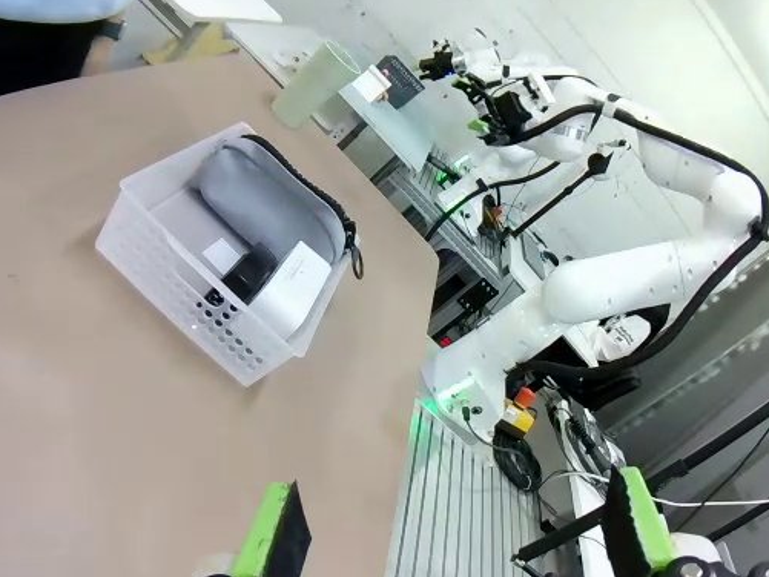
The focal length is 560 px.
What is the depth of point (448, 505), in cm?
89.2
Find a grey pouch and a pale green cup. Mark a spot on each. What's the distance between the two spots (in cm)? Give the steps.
Grey pouch: at (247, 183), depth ≈ 60.0 cm
Pale green cup: at (329, 71), depth ≈ 88.9 cm
Offset in the image plane ≈ 27.6 cm
Depth offset = 88.9 − 60.0 = 28.9 cm
Distance = √(offset in the image plane² + depth offset²) = √(27.6² + 28.9²) = 40.0 cm
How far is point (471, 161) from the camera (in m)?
2.186
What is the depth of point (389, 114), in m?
2.031
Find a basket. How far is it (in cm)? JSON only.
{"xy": [152, 249], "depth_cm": 42.6}
